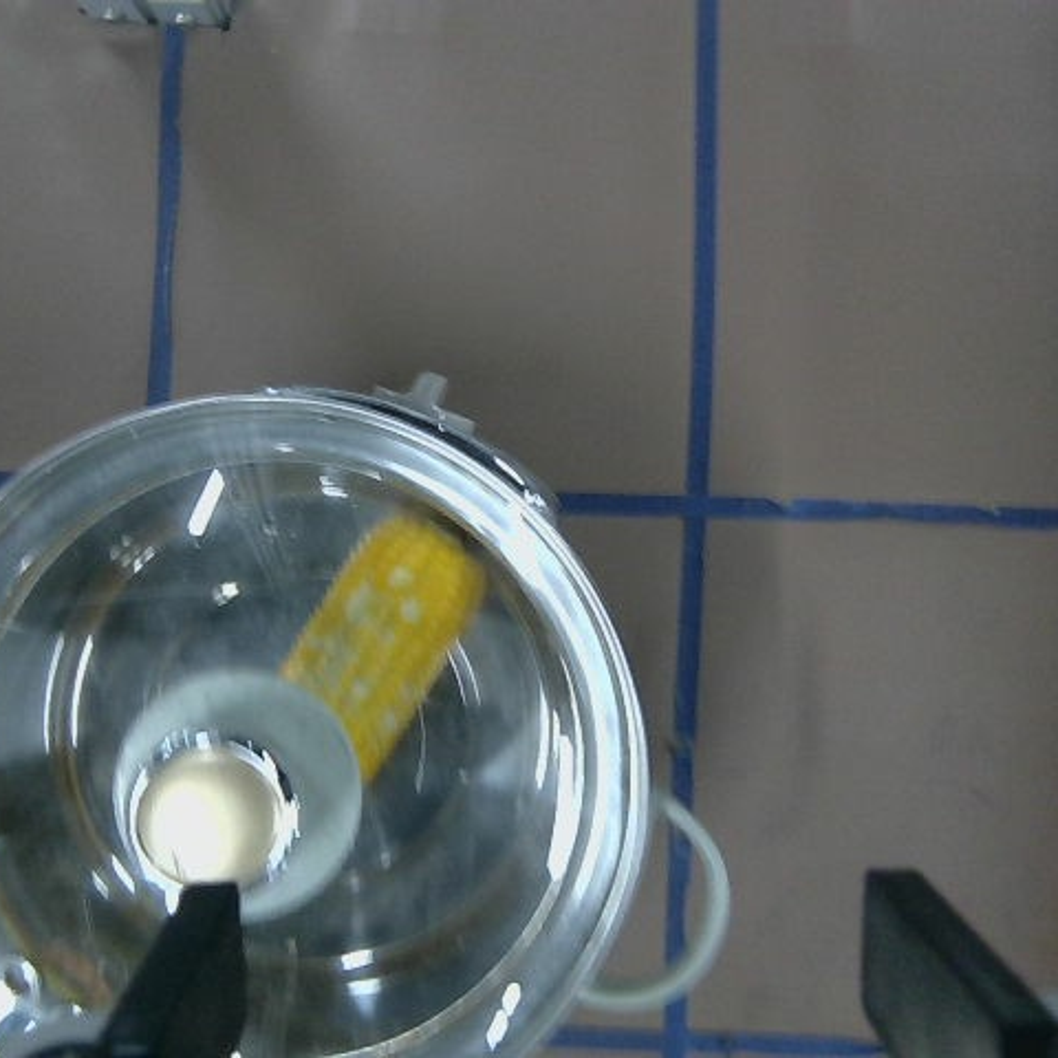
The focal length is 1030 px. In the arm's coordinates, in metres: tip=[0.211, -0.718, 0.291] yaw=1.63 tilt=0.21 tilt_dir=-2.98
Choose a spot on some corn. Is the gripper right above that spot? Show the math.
Corn: at (369, 651)
Spot straight below the gripper: (518, 736)
Error right in the image: about -0.053 m
Error up in the image: about 0.035 m
Image right, in the arm's axes = (cos(yaw), sin(yaw)) = (cos(1.63), sin(1.63)) = (-0.059, 0.998)
Image up, in the arm's axes = (-sin(yaw), cos(yaw)) = (-0.998, -0.059)
Move = error right * image right + error up * image up = -0.053 * (-0.059, 0.998) + 0.035 * (-0.998, -0.059) = (-0.032, -0.055) m
New position = tip + move = (0.211, -0.718) + (-0.032, -0.055) = (0.179, -0.773) m
Distance to move = sqrt((-0.032)^2 + (-0.055)^2) = 0.064 m
Lined up (within 0.02 m)? 0.064 >= 0.02, so no
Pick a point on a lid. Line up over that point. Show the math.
Lid: at (256, 640)
Spot straight below the gripper: (518, 736)
Error right in the image: about -0.106 m
Error up in the image: about 0.039 m
Image right, in the arm's axes = (cos(yaw), sin(yaw)) = (cos(1.63), sin(1.63)) = (-0.059, 0.998)
Image up, in the arm's axes = (-sin(yaw), cos(yaw)) = (-0.998, -0.059)
Move = error right * image right + error up * image up = -0.106 * (-0.059, 0.998) + 0.039 * (-0.998, -0.059) = (-0.033, -0.108) m
New position = tip + move = (0.211, -0.718) + (-0.033, -0.108) = (0.178, -0.826) m
Distance to move = sqrt((-0.033)^2 + (-0.108)^2) = 0.113 m
Lined up already (within 0.02 m)? 0.113 >= 0.02, so no
